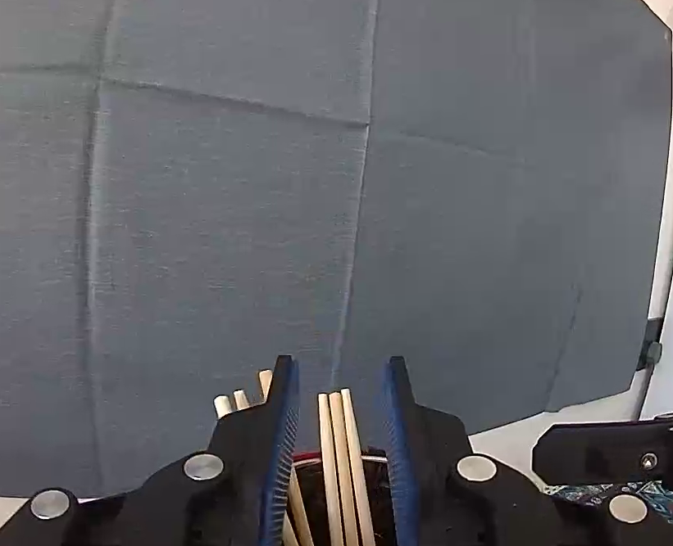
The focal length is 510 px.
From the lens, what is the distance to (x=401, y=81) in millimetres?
399

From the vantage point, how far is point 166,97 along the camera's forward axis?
1.014ft

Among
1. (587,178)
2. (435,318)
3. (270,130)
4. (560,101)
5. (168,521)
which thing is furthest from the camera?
(587,178)

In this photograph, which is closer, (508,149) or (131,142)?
(131,142)

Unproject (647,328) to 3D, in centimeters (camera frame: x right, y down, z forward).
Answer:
(53.0, 10.2, 74.4)

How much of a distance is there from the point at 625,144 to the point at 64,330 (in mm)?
688

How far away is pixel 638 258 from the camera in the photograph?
0.673 m

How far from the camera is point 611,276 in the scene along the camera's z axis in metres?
0.633

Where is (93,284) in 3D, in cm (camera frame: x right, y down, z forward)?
(-16.2, 0.9, 31.1)

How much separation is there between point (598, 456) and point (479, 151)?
0.369m

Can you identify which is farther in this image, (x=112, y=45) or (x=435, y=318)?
(x=435, y=318)

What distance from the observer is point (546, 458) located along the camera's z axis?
148 millimetres

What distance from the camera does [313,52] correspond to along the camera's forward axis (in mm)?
356

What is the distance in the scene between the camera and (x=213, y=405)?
37.6cm

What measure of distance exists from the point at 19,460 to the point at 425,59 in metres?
0.467

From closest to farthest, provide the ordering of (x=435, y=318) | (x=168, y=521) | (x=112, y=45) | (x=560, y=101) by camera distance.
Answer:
(x=168, y=521)
(x=112, y=45)
(x=435, y=318)
(x=560, y=101)

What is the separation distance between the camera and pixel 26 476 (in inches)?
12.17

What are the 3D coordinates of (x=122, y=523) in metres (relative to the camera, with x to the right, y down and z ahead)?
(-0.033, 0.040, 0.067)

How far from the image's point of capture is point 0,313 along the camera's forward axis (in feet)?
0.922

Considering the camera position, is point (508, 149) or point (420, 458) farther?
point (508, 149)

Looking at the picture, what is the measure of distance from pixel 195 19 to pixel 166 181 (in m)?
0.115

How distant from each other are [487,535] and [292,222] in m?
0.321

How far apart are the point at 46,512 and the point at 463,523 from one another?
68 mm
